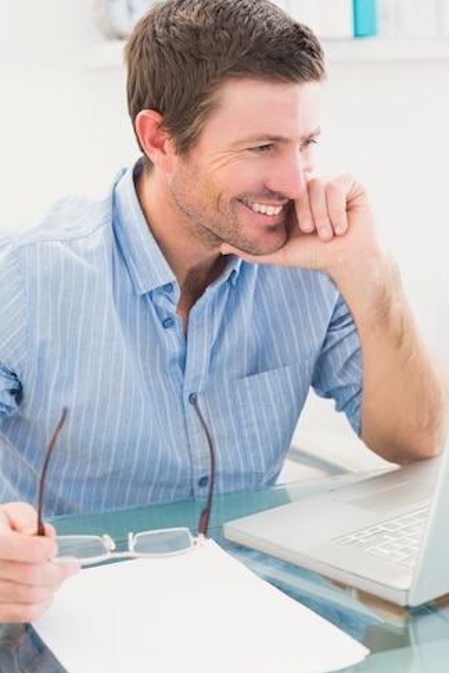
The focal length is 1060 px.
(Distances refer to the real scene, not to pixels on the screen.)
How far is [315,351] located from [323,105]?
132 cm

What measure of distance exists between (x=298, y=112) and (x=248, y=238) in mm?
192

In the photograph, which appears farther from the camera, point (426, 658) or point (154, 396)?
point (154, 396)

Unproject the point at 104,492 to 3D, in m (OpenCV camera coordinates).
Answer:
(-0.17, 0.22, 1.49)

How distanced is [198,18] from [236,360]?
491 mm

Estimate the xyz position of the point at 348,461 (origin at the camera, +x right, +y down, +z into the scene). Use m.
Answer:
(0.21, 0.21, 1.80)

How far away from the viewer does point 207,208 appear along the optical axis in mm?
1529

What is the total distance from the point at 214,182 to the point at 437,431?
1.58 ft

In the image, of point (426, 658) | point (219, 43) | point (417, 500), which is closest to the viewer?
point (426, 658)

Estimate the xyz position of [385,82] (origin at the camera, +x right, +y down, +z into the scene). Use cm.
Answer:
(44, -69, 286)

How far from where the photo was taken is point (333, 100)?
279 cm

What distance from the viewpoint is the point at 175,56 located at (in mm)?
1496

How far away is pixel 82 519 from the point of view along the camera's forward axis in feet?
4.22

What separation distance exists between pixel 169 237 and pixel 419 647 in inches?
33.0

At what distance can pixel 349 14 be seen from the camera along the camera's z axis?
2.48 m

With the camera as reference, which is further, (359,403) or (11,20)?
(11,20)

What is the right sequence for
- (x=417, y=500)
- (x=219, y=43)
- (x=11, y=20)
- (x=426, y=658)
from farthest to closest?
1. (x=11, y=20)
2. (x=219, y=43)
3. (x=417, y=500)
4. (x=426, y=658)

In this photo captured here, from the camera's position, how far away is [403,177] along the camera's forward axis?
2.94 m

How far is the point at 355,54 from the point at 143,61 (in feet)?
3.82

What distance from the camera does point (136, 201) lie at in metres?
1.56

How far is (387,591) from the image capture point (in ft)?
3.20

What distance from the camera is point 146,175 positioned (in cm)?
164
